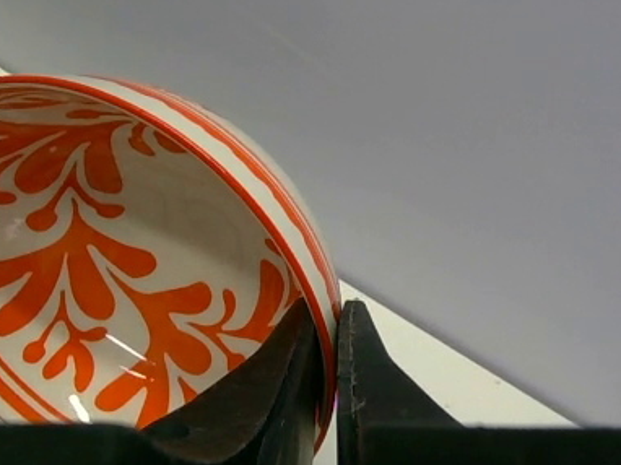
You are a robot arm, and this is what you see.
How far from the camera would you say the spot at (278, 225) is? 5.0 inches
The spot at (400, 441) — depth? 1.3 inches
Quick one: the spot at (521, 387) or the spot at (90, 156), which is farther out from the camera? the spot at (521, 387)
Which is farther out, the spot at (589, 334) or the spot at (410, 26)? the spot at (589, 334)
depth of the spot at (616, 189) 10.4 inches
Kindly provide the distance between the spot at (278, 225) and the spot at (616, 189). 7.6 inches
